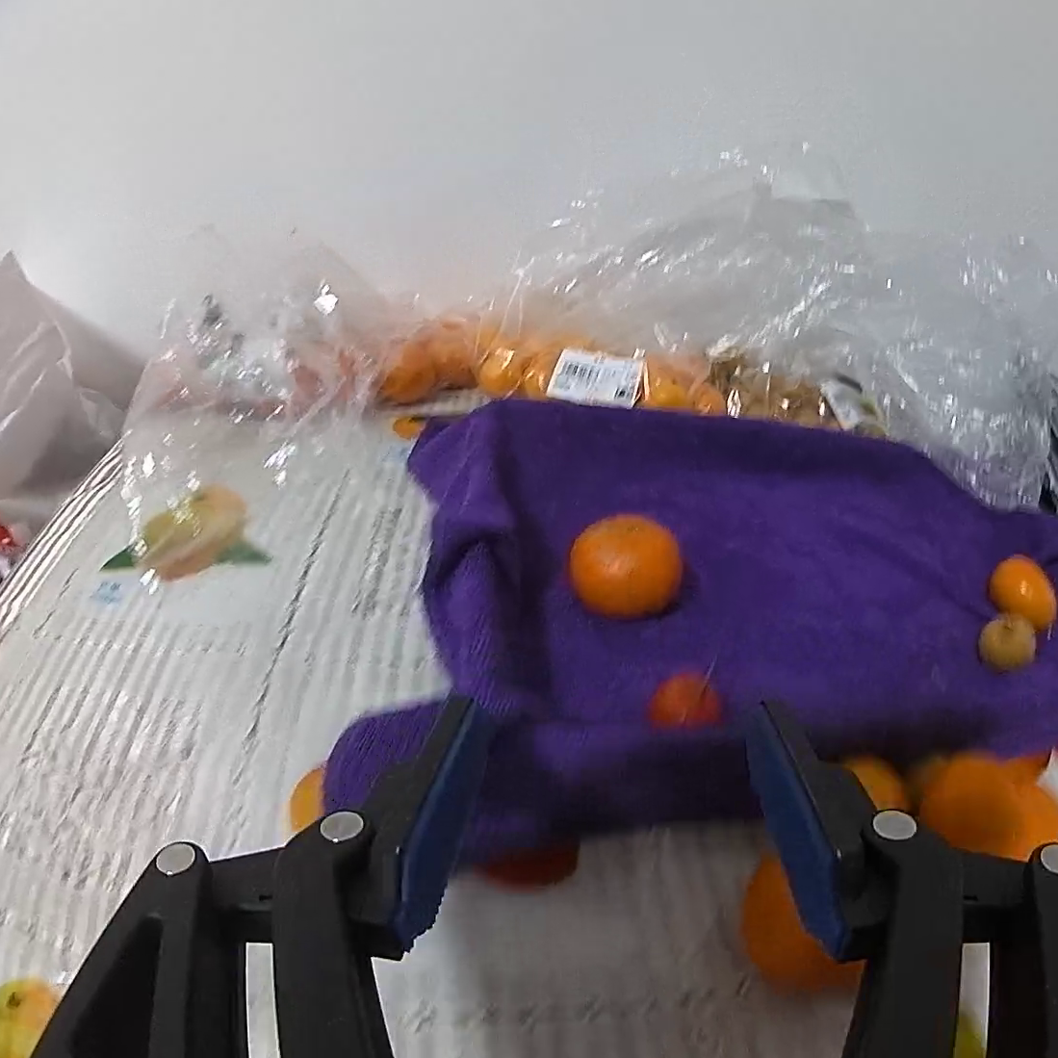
[INFO] width of the large orange mandarin @ (x=624, y=563) in scene: 4.2 cm
[INFO] sensor-to-large orange mandarin @ (x=624, y=563) distance: 20.9 cm
[INFO] the purple towel @ (x=838, y=563) depth: 27.8 cm
